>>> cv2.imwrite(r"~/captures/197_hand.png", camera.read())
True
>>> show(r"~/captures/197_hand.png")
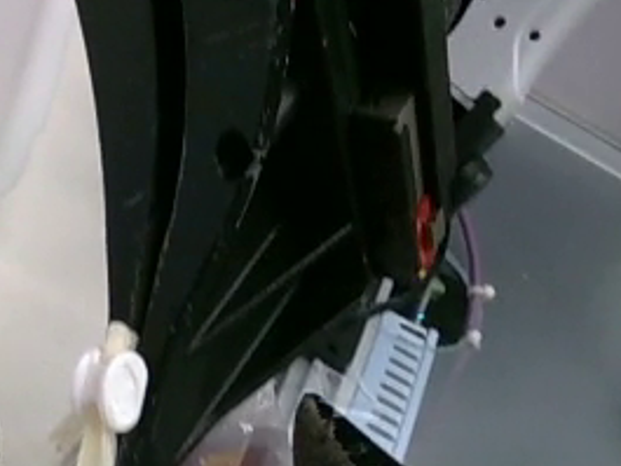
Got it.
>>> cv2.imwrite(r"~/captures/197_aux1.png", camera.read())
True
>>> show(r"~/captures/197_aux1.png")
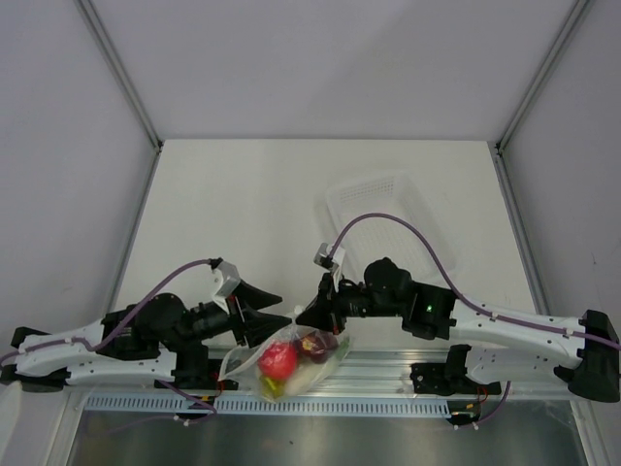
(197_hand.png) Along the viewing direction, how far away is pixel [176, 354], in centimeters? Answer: Roughly 19.3cm.
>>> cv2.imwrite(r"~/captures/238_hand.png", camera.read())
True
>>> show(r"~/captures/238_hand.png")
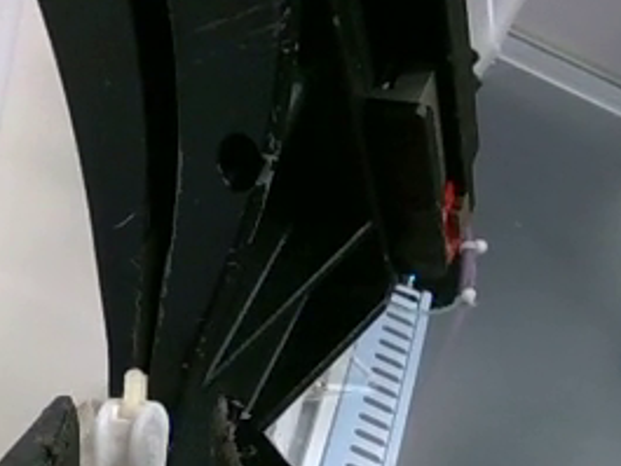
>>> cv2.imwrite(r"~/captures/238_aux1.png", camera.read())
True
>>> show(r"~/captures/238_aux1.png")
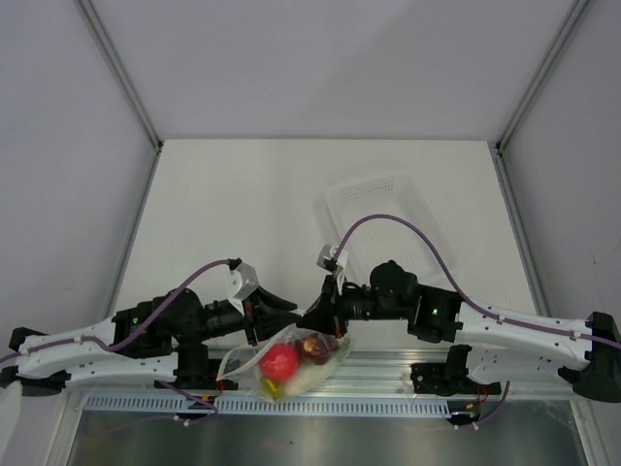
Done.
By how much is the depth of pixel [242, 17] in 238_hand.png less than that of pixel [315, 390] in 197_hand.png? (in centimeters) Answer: 38.9cm.
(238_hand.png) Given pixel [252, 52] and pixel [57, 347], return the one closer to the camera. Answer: Pixel [252, 52].
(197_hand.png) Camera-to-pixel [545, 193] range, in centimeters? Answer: Roughly 76.1cm.
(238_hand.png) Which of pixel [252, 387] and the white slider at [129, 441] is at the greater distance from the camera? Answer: Pixel [252, 387].
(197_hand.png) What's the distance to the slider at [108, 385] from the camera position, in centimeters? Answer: Roughly 18.1cm.
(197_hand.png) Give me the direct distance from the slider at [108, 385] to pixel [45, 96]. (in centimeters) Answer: Roughly 29.3cm.
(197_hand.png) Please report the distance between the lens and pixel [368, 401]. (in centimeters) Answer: Roughly 54.3cm.
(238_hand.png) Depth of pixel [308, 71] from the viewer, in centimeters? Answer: Roughly 16.2cm.
